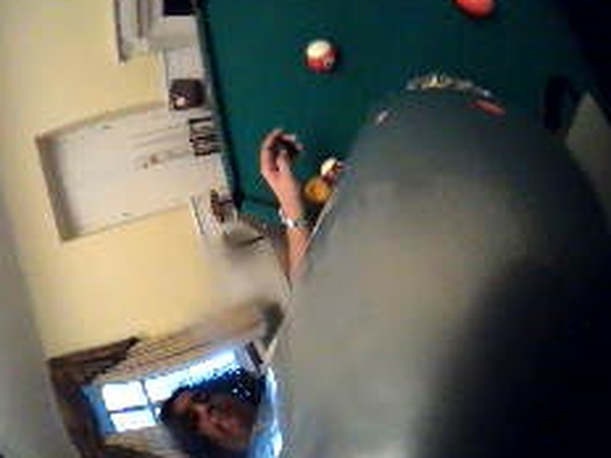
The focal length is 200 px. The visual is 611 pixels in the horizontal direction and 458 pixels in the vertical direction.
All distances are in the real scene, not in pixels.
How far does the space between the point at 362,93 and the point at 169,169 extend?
2914mm

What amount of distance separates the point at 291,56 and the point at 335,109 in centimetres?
19.1

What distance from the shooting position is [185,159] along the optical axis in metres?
2.447

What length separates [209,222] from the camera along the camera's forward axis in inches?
102.88

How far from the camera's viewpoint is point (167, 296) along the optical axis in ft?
7.091

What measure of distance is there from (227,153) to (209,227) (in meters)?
2.001

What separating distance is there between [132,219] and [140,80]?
6.155ft

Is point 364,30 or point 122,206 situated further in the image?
point 122,206

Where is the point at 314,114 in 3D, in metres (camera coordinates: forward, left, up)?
(0.411, -0.028, 0.252)

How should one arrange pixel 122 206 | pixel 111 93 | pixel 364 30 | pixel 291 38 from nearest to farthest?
1. pixel 364 30
2. pixel 291 38
3. pixel 111 93
4. pixel 122 206

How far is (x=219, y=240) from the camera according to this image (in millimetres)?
2633

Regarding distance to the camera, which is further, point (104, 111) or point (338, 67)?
point (104, 111)

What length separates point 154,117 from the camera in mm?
2018

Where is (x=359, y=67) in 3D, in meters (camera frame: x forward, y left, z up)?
(0.281, -0.105, 0.271)

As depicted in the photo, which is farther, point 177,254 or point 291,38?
point 177,254

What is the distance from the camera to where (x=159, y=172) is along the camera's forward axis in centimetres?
228.4

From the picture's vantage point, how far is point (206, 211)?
262.0cm

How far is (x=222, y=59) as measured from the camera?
0.627m

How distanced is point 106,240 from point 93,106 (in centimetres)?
175.8

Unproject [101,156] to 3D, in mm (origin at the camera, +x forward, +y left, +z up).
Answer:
(1736, 2693, 894)

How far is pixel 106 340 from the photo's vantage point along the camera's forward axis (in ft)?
5.316

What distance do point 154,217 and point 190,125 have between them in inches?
53.73

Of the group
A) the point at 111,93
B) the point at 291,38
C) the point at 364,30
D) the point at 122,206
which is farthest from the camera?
the point at 122,206
